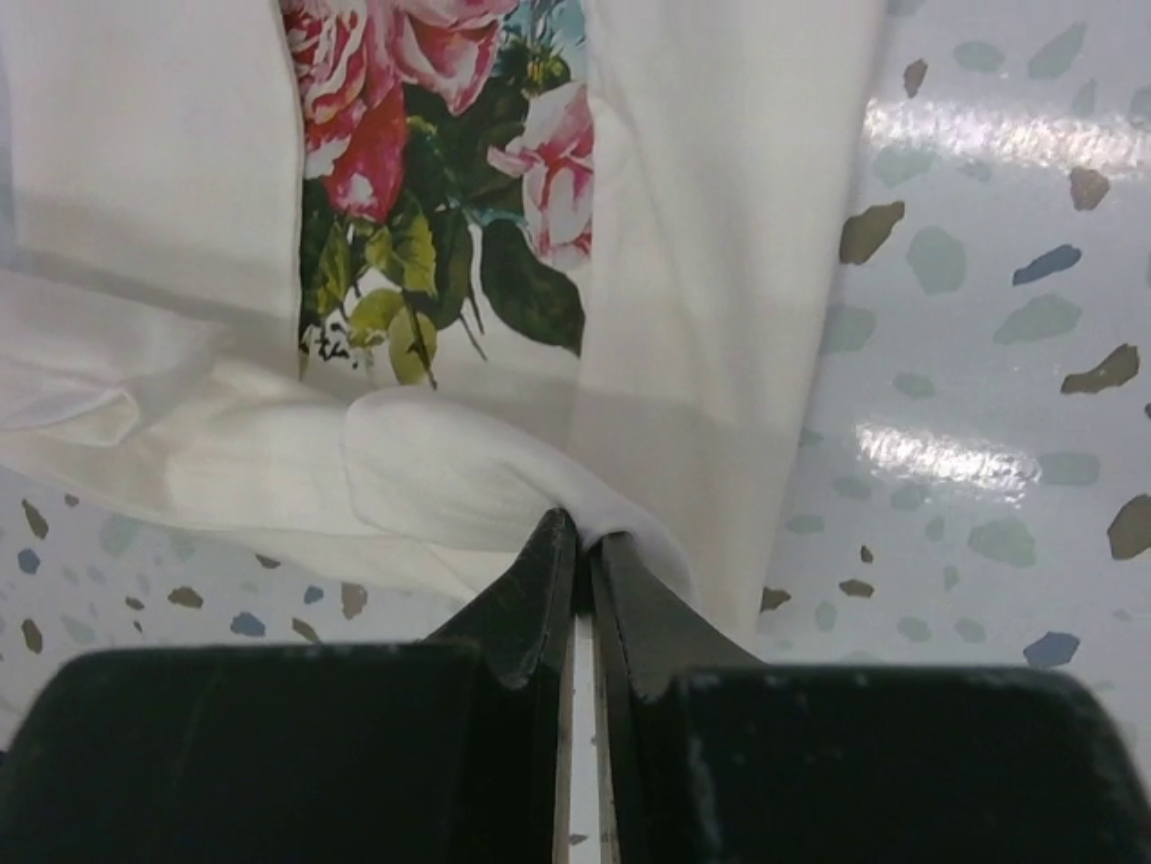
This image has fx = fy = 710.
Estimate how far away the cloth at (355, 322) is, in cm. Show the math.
Physical size ~ 23.3 cm
Endpoints: (13, 322), (820, 322)
Size in the image = 820 - 13 = 807 px
Depth = focal length * physical size / size in the image = 710 * 23.3 / 807 = 20.5 cm
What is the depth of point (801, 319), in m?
0.200
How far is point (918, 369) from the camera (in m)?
0.201
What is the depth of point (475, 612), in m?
0.091
